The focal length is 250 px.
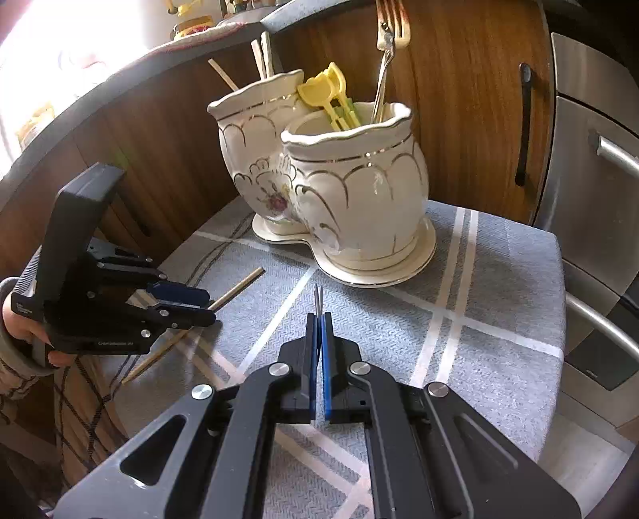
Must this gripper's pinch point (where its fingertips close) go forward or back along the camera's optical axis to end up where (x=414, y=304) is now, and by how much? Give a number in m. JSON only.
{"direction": "forward", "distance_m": 0.035}

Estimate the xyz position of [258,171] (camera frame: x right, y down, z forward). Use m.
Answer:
(-0.042, -0.065, 0.166)

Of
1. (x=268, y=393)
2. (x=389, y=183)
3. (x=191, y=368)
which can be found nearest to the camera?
(x=268, y=393)

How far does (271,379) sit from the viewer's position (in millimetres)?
72

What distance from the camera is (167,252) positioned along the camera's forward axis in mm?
408

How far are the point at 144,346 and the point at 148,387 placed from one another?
2.89 inches

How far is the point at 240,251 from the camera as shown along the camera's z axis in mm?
260

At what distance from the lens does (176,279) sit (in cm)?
26.0

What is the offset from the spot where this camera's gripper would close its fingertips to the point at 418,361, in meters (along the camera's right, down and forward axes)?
(0.062, 0.025, 0.005)

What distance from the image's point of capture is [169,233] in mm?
399

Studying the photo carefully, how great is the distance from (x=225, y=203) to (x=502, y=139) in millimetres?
477

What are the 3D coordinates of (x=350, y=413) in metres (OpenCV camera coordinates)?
(0.010, 0.046, 0.064)

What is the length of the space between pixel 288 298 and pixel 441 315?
119mm

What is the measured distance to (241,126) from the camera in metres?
0.149

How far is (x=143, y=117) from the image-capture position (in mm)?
276

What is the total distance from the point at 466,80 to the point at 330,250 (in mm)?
266

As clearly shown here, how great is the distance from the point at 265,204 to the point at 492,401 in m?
0.215

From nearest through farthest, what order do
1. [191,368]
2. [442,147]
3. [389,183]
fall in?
1. [389,183]
2. [191,368]
3. [442,147]

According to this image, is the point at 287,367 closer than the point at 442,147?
Yes

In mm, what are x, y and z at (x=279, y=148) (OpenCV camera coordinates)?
(-25, -77, 154)

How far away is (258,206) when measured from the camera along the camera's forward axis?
7.91 inches

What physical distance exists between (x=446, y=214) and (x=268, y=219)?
170mm

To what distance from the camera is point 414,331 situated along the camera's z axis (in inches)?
5.90

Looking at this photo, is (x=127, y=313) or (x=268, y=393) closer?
(x=268, y=393)

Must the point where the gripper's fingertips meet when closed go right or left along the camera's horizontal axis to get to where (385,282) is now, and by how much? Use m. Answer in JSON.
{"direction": "right", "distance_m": 0.044}

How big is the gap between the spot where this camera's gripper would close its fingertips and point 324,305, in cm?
5.7

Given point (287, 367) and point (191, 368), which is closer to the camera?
point (287, 367)
